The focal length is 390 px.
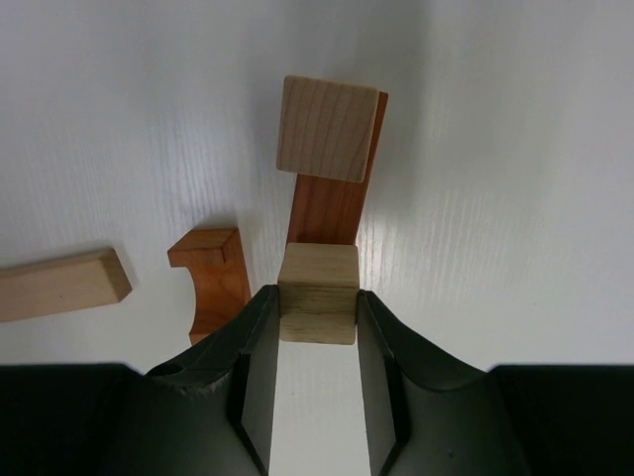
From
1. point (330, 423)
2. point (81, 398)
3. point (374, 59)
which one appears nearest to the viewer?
point (81, 398)

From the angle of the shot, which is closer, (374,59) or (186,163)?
(374,59)

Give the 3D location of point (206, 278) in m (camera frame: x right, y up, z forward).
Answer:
(-0.067, -0.020, 0.220)

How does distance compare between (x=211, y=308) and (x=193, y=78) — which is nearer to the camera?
(x=193, y=78)

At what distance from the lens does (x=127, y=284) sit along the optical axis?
0.777 feet

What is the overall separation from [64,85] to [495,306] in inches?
10.36

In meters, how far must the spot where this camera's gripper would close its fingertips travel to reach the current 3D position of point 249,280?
0.09

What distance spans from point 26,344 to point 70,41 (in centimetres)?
20.1

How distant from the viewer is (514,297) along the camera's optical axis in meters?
0.22

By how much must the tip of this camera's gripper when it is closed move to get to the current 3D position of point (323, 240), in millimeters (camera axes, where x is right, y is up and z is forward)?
(2, 23, 22)

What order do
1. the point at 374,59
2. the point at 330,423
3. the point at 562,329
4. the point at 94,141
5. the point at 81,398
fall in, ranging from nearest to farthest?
the point at 81,398 < the point at 374,59 < the point at 94,141 < the point at 562,329 < the point at 330,423

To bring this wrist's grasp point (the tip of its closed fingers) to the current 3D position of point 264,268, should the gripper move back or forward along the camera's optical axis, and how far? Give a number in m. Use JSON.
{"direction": "forward", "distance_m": 0.080}

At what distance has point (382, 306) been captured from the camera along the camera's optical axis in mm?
121

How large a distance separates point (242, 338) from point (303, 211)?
0.269 ft

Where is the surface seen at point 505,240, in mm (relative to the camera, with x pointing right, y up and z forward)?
(99, 1, 212)

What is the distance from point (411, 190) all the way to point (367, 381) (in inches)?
4.62

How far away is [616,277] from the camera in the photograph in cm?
21.4

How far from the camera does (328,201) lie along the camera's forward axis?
164mm

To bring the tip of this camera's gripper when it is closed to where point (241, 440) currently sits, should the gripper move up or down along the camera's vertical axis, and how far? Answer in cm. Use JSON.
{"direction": "down", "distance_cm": 1.7}

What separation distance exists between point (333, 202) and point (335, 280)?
0.04 m

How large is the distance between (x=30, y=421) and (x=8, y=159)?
247 mm

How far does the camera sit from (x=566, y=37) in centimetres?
17.3

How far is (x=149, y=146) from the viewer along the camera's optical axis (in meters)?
0.21

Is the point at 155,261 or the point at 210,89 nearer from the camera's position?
the point at 210,89

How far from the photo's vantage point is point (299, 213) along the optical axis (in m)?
0.17

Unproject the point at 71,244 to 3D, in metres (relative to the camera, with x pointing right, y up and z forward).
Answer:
(-0.152, -0.001, 0.232)

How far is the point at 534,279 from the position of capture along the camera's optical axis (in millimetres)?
219
